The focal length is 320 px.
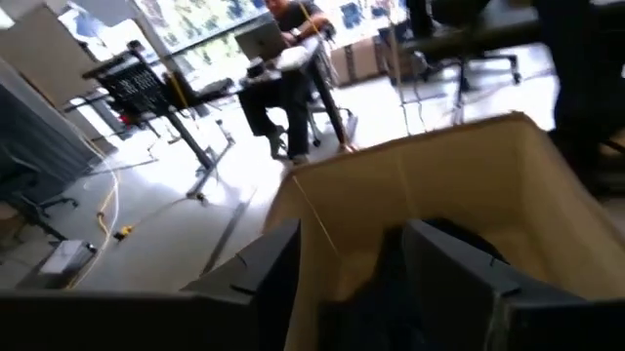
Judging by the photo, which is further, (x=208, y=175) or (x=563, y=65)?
(x=208, y=175)

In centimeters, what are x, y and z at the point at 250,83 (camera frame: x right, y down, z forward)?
(-42.4, -62.5, 206.8)

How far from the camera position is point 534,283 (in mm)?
62

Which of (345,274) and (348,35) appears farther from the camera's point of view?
(348,35)

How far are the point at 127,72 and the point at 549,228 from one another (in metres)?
2.428

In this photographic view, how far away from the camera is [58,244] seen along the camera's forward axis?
279.5 cm

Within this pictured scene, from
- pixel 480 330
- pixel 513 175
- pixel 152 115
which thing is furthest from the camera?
pixel 152 115

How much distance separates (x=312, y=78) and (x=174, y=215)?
161.7 cm

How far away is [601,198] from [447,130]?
27.7 centimetres

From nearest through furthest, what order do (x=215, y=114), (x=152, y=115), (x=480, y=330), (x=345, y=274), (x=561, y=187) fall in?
(x=480, y=330), (x=561, y=187), (x=345, y=274), (x=152, y=115), (x=215, y=114)

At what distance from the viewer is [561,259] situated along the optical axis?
0.340 meters

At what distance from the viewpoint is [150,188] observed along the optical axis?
325.8cm

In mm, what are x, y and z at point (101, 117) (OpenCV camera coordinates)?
(-2615, -749, 3824)

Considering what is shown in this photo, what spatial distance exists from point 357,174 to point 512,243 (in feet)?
0.779

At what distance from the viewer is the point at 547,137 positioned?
1.009ft

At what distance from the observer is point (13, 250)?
300.2cm

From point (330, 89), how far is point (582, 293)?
2.248m

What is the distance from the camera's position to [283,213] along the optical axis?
392 mm

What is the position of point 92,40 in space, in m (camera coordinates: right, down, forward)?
(-2.347, -1.458, 3.291)

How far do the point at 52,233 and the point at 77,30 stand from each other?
6.789 ft

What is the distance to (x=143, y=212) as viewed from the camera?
2.930 metres

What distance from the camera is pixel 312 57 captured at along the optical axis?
207.0cm

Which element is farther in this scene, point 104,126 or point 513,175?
point 104,126
